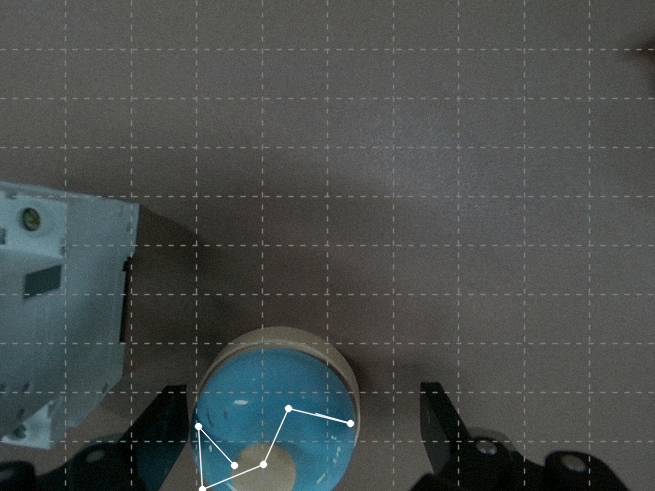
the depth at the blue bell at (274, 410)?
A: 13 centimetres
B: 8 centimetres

A

